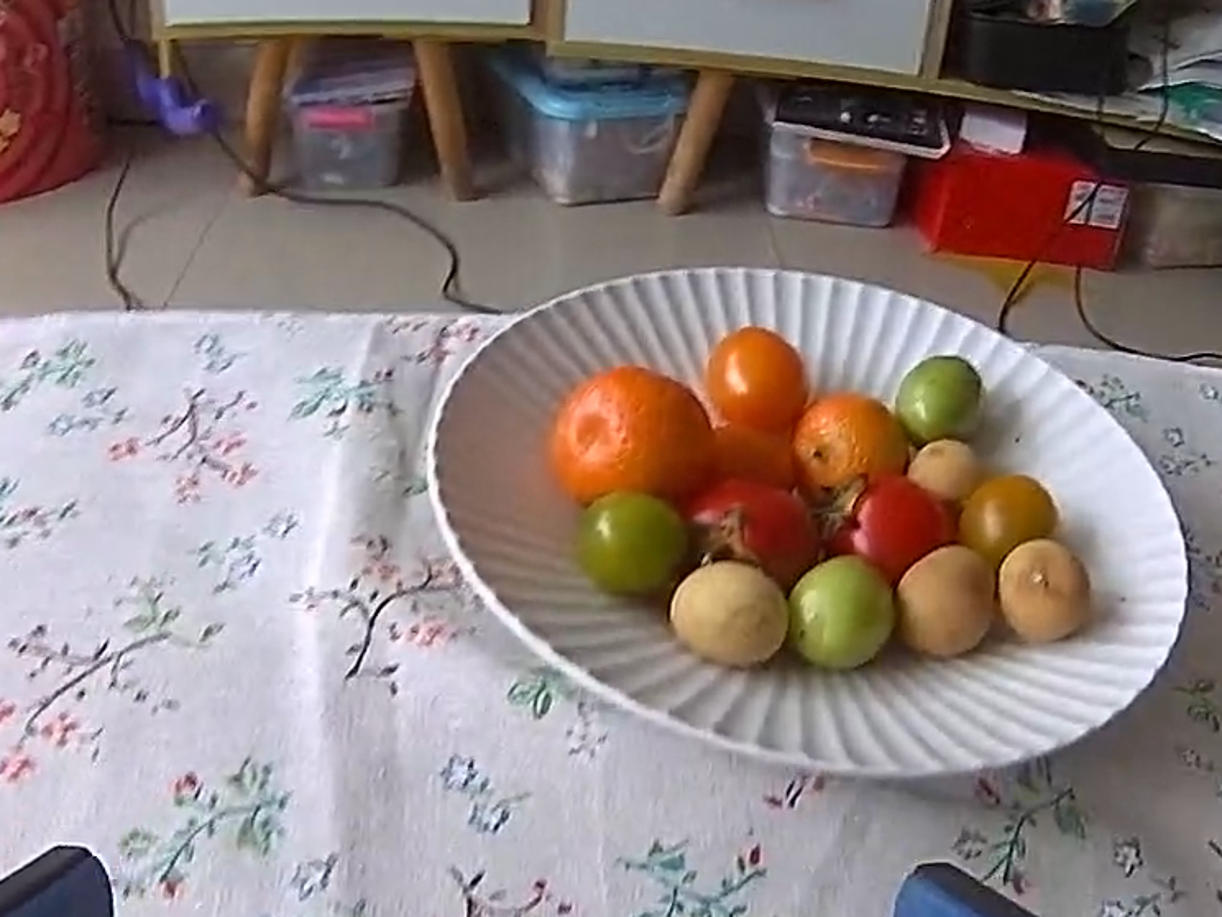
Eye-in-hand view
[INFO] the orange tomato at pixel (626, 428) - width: 0.041 meters
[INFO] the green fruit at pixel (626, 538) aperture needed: 0.027 meters
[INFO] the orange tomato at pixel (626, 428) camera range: 0.304 meters
